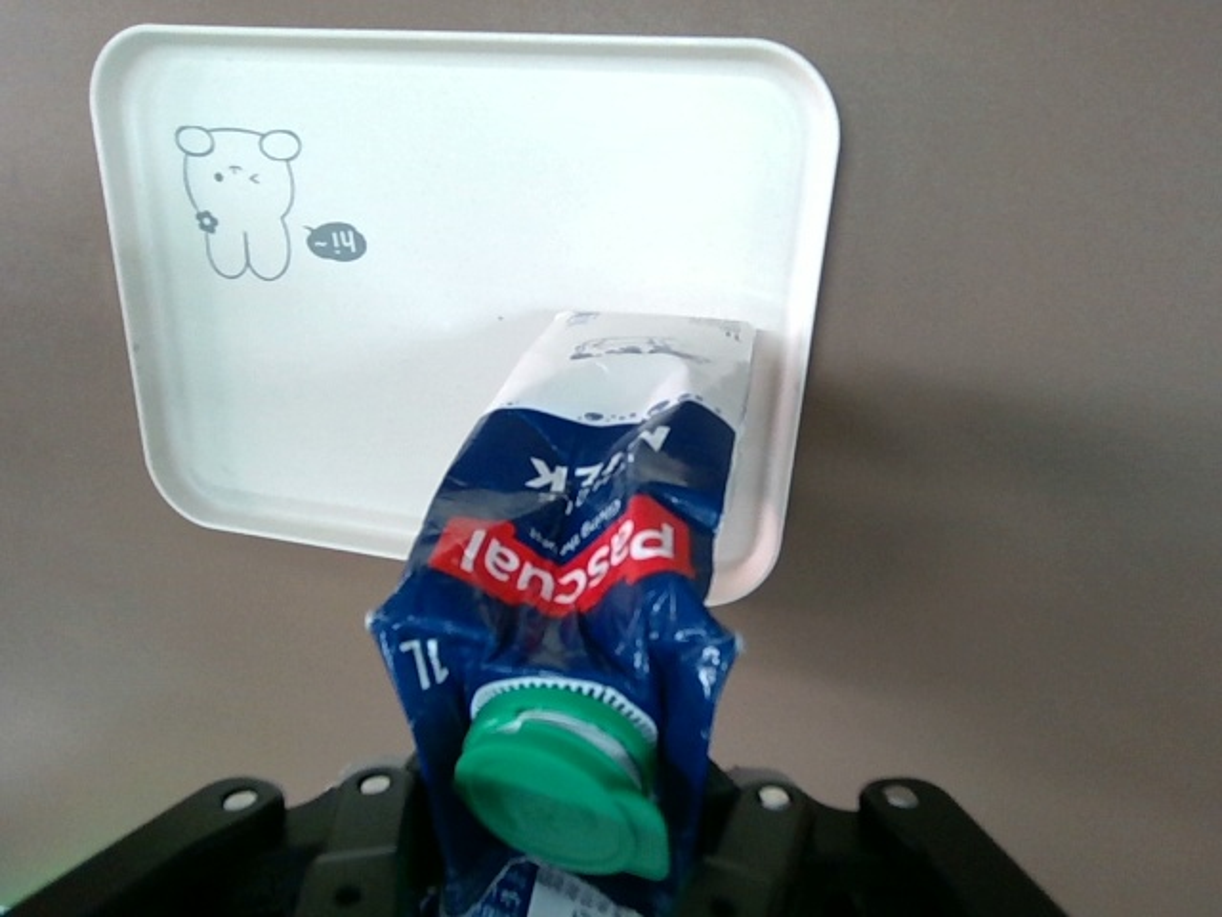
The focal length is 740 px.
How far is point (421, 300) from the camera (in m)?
0.319
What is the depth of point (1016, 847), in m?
0.340
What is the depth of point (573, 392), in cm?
18.2
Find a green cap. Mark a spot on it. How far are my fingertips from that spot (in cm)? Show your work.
Where the fingertips would meet: pixel (567, 730), depth: about 16.4 cm
Green cap: pixel (554, 772), depth: about 10.8 cm
Ahead = object depth - fingertip depth = 10.8 - 16.4 = -5.6 cm
Right of the fingertips: about 0.2 cm
Down from the fingertips: about -1.4 cm
Distance = sqrt(ahead^2 + right^2 + down^2) = sqrt((-5.6)^2 + 0.2^2 + (-1.4)^2) = 5.8 cm
